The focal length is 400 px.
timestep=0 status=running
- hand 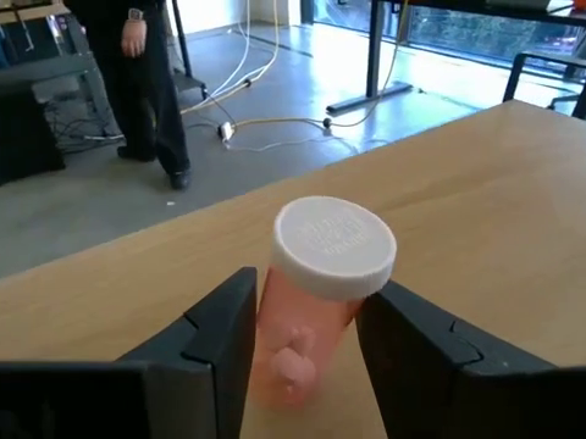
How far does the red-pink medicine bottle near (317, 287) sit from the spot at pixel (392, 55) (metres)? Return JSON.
{"result_m": 3.271}
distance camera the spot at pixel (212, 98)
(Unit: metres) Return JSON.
{"result_m": 2.897}
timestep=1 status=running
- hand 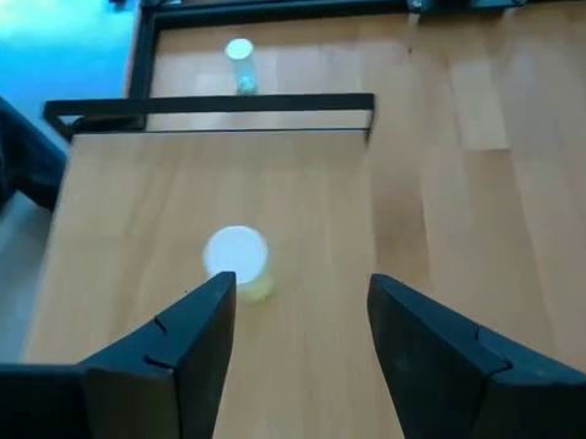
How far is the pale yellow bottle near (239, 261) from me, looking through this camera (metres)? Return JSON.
{"result_m": 0.174}
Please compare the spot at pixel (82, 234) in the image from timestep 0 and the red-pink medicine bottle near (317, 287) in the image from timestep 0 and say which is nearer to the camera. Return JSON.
{"result": "red-pink medicine bottle near (317, 287) in the image from timestep 0"}
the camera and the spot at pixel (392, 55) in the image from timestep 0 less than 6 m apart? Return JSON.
{"result": true}
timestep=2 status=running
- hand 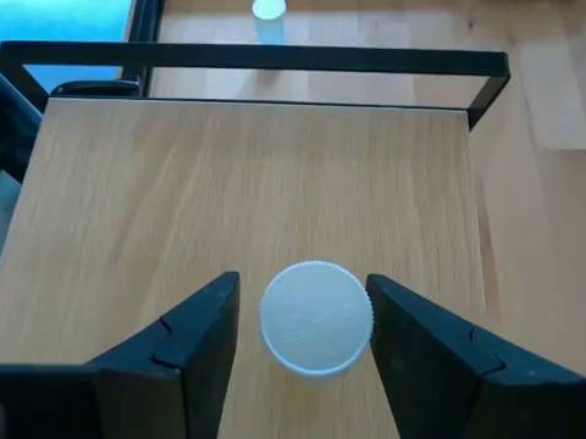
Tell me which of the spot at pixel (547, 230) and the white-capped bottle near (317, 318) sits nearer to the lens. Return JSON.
{"result": "white-capped bottle near (317, 318)"}
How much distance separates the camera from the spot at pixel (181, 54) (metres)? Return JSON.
{"result_m": 0.167}
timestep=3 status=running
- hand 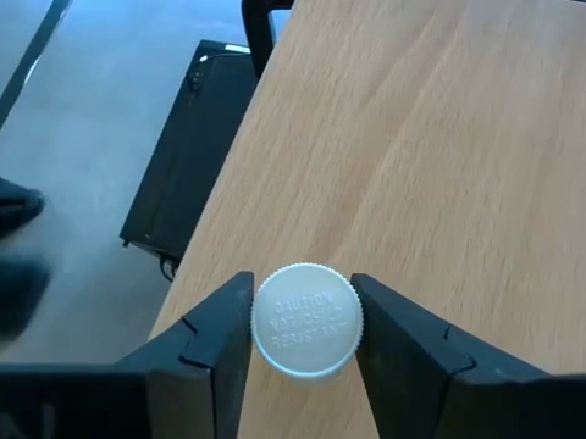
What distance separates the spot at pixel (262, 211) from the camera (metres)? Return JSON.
{"result_m": 0.171}
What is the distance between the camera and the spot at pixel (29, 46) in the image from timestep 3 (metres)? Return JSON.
{"result_m": 1.360}
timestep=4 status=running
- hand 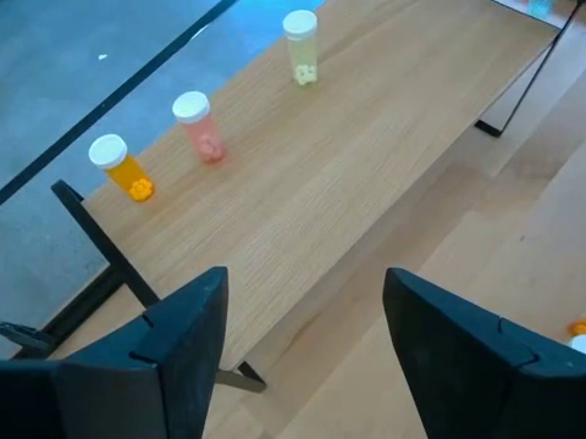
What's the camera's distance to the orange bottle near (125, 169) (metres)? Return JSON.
{"result_m": 0.293}
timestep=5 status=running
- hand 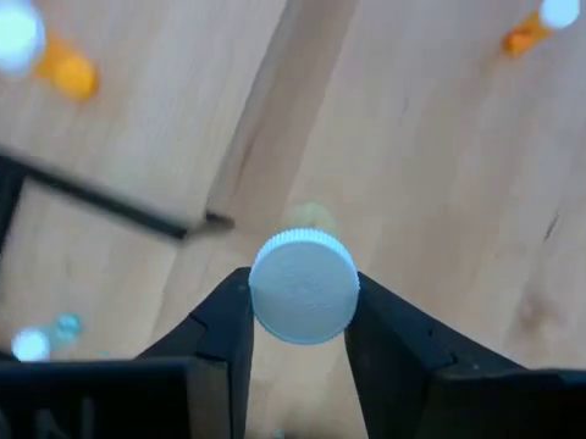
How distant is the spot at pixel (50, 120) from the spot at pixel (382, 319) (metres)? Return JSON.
{"result_m": 0.221}
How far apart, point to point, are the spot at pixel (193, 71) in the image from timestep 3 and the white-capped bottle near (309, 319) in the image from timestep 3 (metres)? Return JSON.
{"result_m": 0.828}
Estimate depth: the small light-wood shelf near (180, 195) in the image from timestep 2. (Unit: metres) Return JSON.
{"result_m": 0.175}
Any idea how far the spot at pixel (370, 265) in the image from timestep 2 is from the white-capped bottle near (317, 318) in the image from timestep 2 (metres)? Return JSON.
{"result_m": 0.066}
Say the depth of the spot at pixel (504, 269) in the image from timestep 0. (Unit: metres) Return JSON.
{"result_m": 0.168}
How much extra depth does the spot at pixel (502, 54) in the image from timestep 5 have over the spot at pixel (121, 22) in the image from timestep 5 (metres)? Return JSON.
{"result_m": 0.155}
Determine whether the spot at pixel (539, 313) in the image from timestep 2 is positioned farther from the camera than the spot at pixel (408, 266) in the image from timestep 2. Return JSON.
{"result": true}
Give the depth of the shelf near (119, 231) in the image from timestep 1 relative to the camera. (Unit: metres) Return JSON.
{"result_m": 0.245}
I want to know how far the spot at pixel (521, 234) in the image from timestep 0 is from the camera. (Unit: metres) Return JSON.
{"result_m": 0.185}
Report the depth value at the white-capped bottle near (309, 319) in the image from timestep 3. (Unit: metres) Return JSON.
{"result_m": 0.090}
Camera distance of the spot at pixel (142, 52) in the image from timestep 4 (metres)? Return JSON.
{"result_m": 1.807}
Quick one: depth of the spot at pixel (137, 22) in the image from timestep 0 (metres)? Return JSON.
{"result_m": 1.490}
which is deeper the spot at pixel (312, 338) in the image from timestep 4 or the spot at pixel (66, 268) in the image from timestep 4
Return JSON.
{"result": "spot at pixel (66, 268) in the image from timestep 4"}
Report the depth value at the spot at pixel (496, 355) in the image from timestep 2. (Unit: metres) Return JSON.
{"result_m": 0.063}
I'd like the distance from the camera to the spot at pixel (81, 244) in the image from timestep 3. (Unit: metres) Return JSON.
{"result_m": 1.126}
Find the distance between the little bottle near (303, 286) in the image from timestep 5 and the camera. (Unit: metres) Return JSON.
{"result_m": 0.089}
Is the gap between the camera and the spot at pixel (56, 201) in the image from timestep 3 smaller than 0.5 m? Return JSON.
{"result": false}
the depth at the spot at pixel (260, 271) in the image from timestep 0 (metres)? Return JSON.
{"result_m": 0.172}
